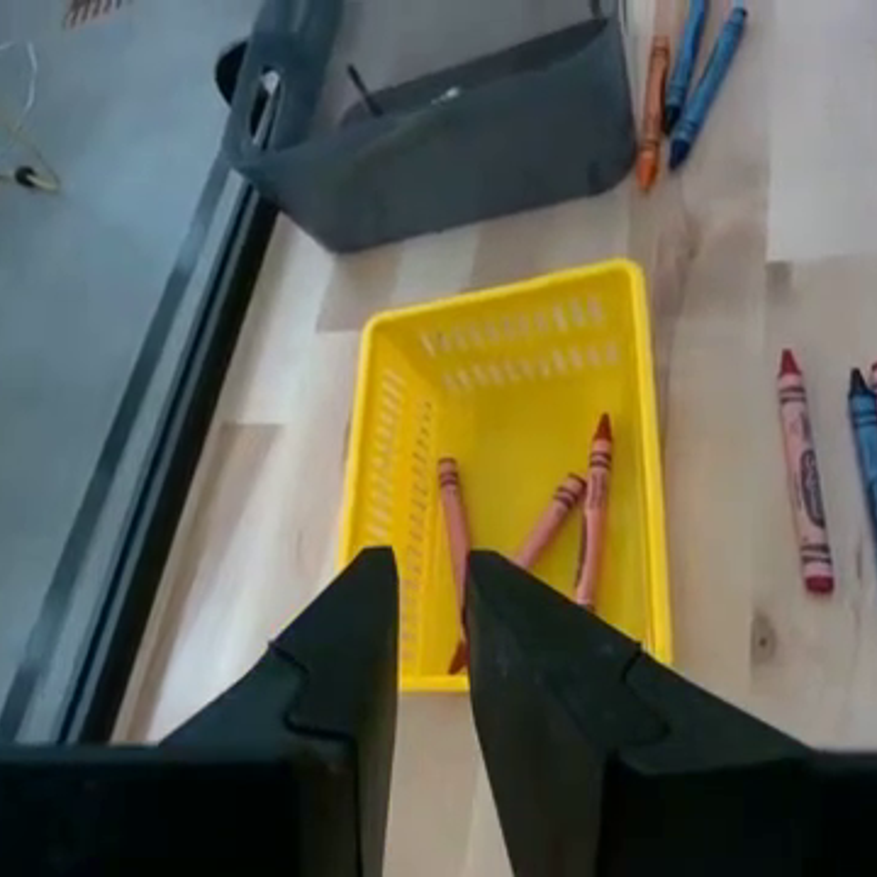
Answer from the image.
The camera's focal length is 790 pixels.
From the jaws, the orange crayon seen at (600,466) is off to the right as seen in the photo.
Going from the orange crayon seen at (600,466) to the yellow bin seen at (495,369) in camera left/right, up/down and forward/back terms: 4 centimetres to the left, 4 centimetres up and 3 centimetres forward.
